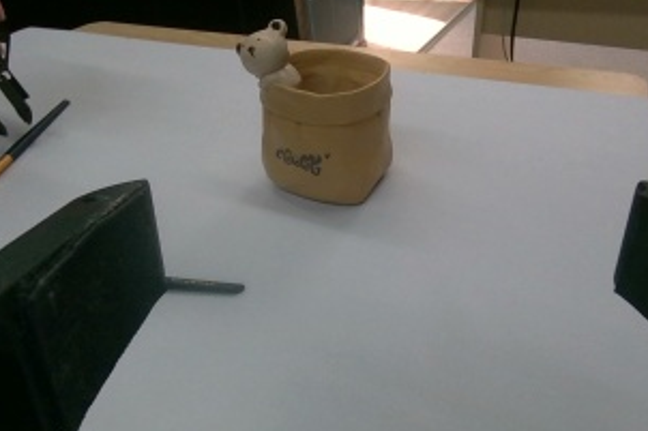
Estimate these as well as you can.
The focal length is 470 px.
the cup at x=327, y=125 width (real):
3.0 inches
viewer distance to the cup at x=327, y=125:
10.3 inches
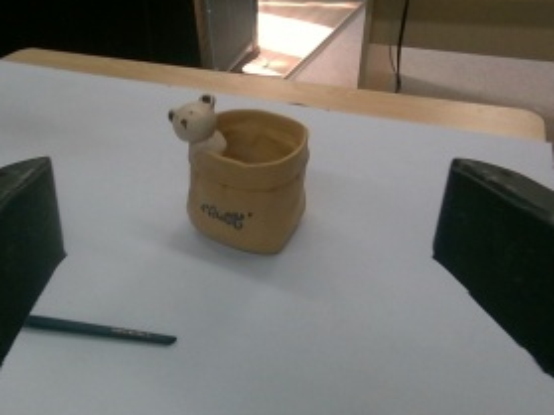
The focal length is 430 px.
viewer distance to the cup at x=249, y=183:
10.3 inches
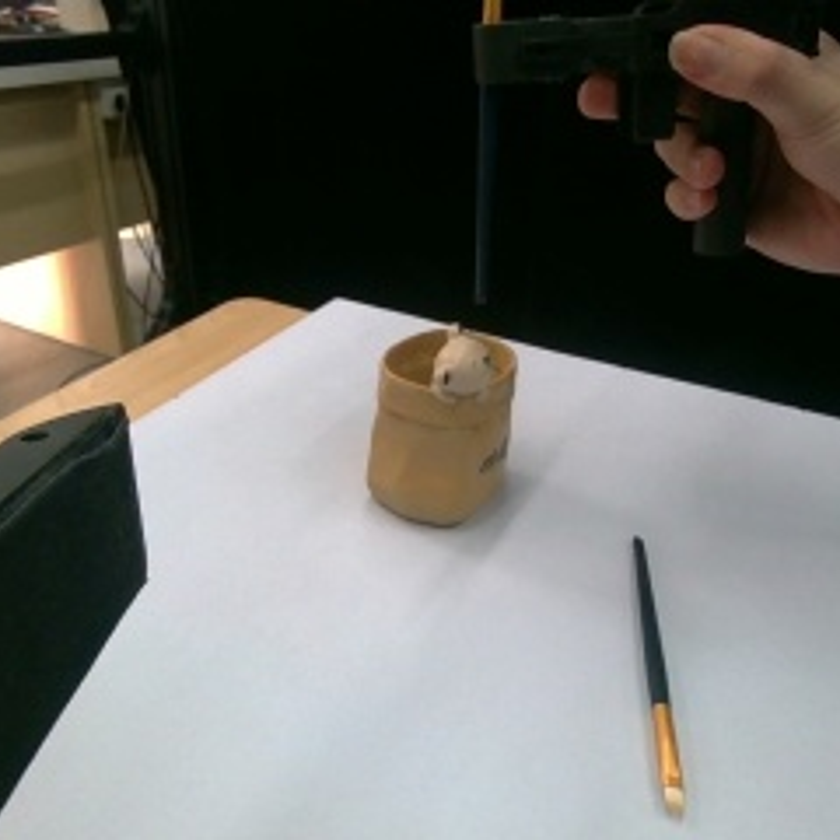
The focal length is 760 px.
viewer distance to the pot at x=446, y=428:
14.6 inches
